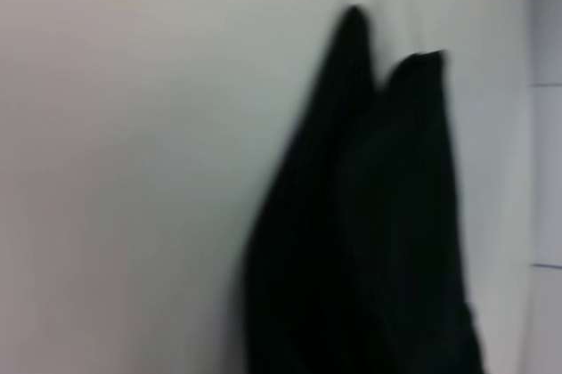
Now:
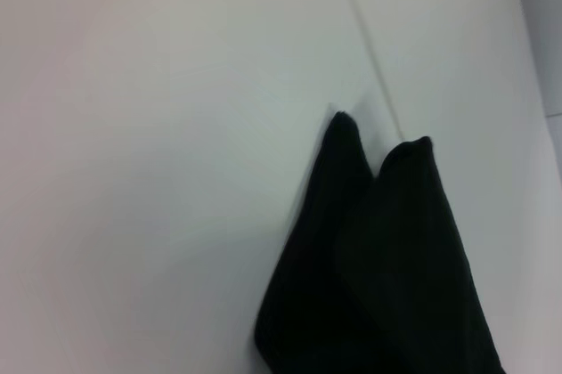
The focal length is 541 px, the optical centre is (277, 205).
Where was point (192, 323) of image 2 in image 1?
[220, 147]
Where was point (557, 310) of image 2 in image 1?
[509, 266]
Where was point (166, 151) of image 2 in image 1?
out of view
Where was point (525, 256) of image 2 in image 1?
[494, 206]
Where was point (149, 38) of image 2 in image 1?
out of view
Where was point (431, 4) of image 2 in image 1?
out of view
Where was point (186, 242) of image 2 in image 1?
[223, 60]
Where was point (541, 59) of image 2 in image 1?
[535, 22]
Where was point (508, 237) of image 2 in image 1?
[484, 181]
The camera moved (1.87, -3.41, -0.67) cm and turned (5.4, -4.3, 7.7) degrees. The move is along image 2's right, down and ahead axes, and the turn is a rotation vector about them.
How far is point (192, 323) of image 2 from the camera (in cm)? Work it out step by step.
Same point in image 1: (220, 147)
Lens distortion: small
Without the rotation = (220, 147) rotated by (-5.4, 4.3, -7.7) degrees = (257, 204)
Shift in y = 204 - 323 = -119 px
Pixels from centre = 204 - 205 = -1 px
Depth = (focal length · move down - pixels from centre · move ahead) / shift = (541 · (-3.41) - (-1) · (-0.67)) / (-119) = (-1844.81 - 0.67) / (-119) = -1845.48 / (-119) = 15.5 cm
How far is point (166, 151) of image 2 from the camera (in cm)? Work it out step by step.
Same point in image 1: out of view, so can't triangulate
Depth by eye ≈ 15.3 cm
